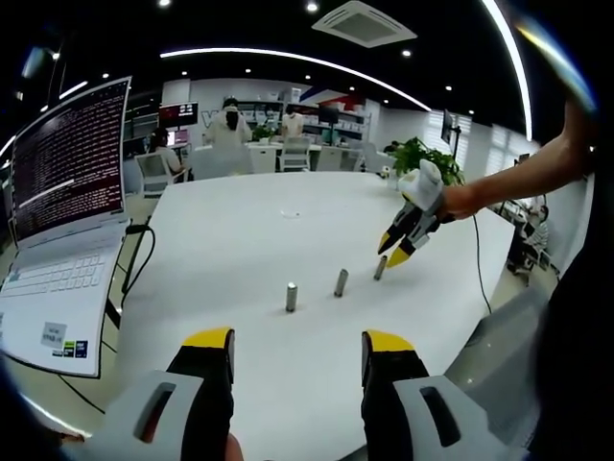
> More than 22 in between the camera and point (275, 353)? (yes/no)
No
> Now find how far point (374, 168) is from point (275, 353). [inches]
Point (374, 168) lies at a distance from point (275, 353) of about 80.9 in.
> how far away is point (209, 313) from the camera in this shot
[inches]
The estimated depth of point (209, 313) from the camera is 11.6 in.
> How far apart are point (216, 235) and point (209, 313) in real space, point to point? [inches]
As the crow flies, point (216, 235) to point (209, 313) is 10.2 in.
